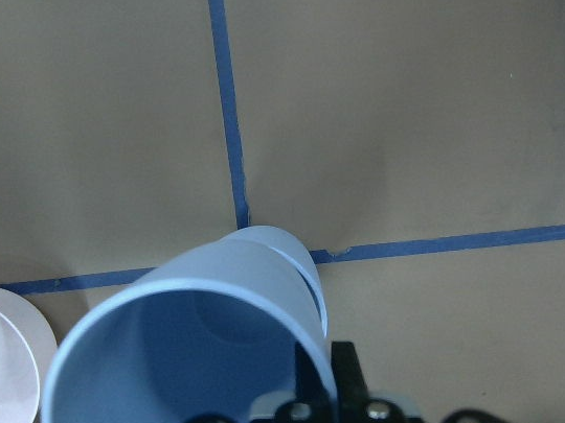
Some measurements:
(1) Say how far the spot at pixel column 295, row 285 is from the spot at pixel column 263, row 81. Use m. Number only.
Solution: 0.162
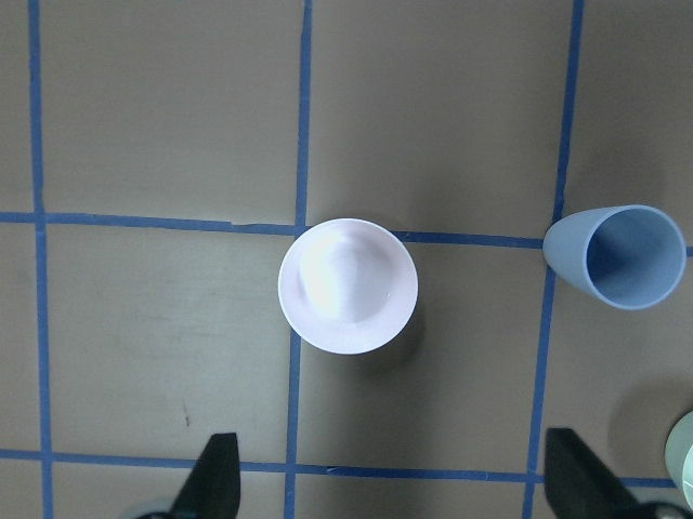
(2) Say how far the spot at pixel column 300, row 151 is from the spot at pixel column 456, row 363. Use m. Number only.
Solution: 0.248
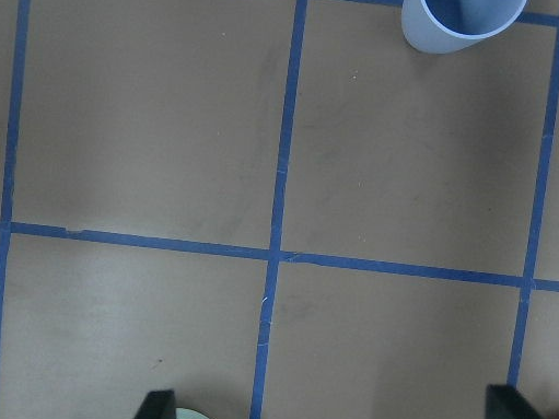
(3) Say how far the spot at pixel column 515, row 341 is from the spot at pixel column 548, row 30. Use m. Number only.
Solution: 0.287
